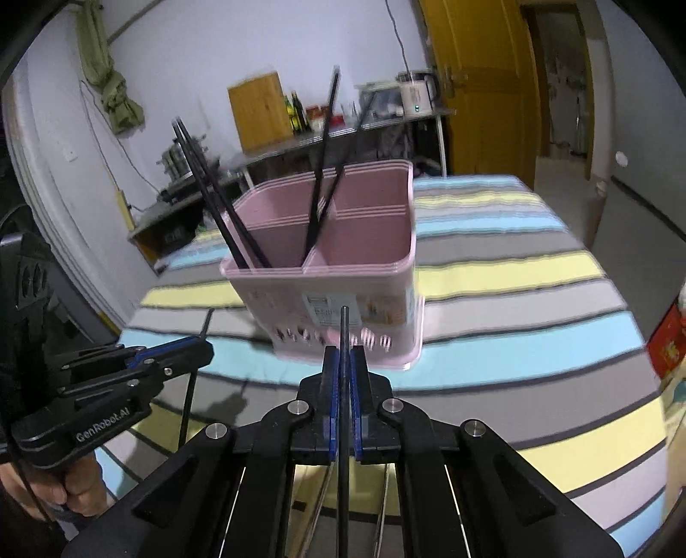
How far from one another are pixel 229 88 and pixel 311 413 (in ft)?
5.597

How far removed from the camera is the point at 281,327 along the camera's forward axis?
0.223 m

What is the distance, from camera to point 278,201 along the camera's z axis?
0.767 ft

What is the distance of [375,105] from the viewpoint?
121.8 cm

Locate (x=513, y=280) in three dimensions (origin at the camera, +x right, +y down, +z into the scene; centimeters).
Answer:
(18.4, -0.8, 24.0)

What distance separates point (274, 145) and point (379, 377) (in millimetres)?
1397

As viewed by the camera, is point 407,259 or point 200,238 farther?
point 200,238

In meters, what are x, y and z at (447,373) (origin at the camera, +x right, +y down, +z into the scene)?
(0.087, 0.070, 0.197)

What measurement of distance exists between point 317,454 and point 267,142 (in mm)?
1601

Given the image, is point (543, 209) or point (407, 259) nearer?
point (407, 259)

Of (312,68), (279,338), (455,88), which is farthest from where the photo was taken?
(312,68)

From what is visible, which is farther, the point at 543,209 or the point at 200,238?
the point at 200,238

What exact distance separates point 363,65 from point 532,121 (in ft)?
3.984

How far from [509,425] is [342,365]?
0.491ft

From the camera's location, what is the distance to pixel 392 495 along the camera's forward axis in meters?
0.140

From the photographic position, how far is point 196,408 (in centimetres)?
22.6

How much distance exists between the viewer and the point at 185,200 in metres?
1.045

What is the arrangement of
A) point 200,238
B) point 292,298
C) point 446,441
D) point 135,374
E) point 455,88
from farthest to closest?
point 455,88
point 200,238
point 292,298
point 135,374
point 446,441

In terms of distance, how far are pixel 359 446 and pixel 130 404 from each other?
0.324 feet

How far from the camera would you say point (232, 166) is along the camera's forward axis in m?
1.112

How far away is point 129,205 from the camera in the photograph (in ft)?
3.353

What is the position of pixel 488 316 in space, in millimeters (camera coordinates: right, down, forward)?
(139, 26, 221)

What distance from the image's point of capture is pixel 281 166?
1.386 m
